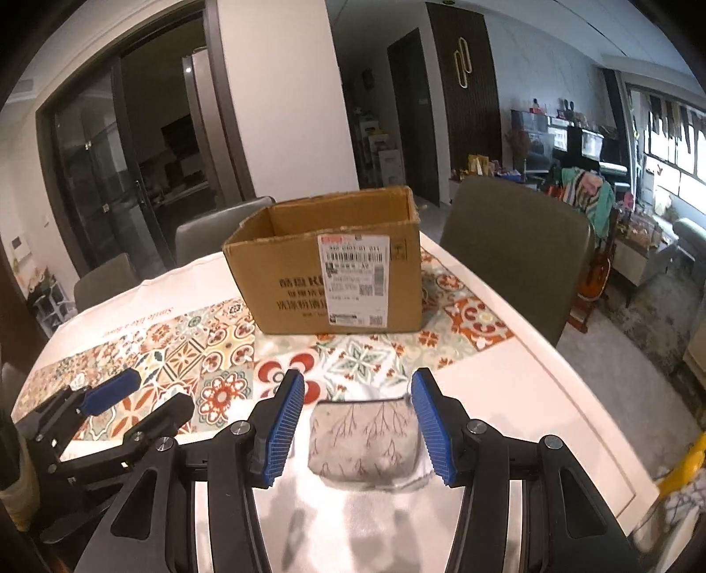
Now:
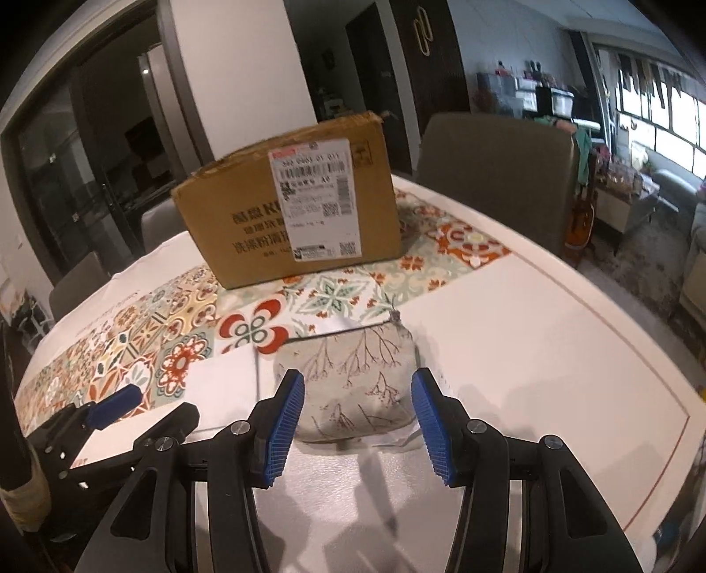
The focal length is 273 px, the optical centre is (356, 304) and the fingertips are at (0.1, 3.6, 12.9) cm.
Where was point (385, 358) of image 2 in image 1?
[396, 428]
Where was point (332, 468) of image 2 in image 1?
[349, 503]
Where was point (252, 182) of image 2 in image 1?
[300, 257]
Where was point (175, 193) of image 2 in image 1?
[227, 249]
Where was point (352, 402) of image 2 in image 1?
[370, 460]
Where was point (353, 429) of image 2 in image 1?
[368, 478]
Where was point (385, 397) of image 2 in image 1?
[392, 459]
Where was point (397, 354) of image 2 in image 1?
[405, 426]
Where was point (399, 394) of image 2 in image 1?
[403, 459]
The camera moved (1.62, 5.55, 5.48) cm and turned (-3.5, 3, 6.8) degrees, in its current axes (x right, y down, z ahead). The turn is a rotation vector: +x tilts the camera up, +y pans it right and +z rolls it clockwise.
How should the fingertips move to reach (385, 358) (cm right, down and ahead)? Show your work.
In image 1: (396, 428)
Lens distortion: too large to triangulate
Estimated depth ≈ 16.7 cm
Right of the camera = (x - centre x) * depth / focal length = (385 - 356) * 16.7 / 273 = 1.8 cm
Down from the camera = (y - centre y) * depth / focal length = (358 - 304) * 16.7 / 273 = 3.3 cm
From the fingertips = (right, down, depth) - fingertips = (1.8, 3.3, 16.7) - (0.1, 3.6, 12.9) = (1.7, -0.3, 3.8) cm
Is that point where the fingertips would close? no
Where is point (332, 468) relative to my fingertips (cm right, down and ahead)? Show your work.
In image 1: (349, 503)
Lens distortion: too large to triangulate
Estimated depth ≈ 14.6 cm
Right of the camera ≈ -1.5 cm
Down from the camera ≈ 10.1 cm
From the fingertips = (right, down, depth) - fingertips = (-1.5, 10.1, 14.6) - (0.1, 3.6, 12.9) = (-1.6, 6.5, 1.7) cm
Is that point where the fingertips would close? no
